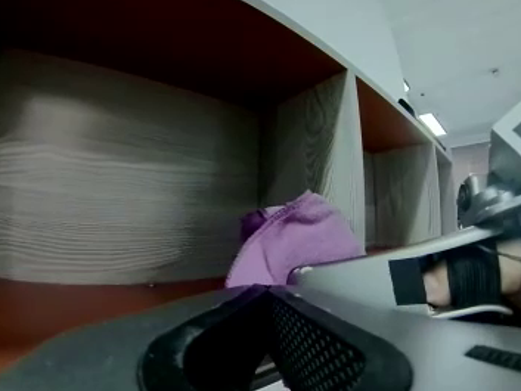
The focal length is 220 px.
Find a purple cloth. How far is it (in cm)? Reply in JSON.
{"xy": [304, 232], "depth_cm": 13.9}
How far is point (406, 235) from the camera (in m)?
0.385
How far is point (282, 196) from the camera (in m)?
0.239
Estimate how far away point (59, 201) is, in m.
0.148
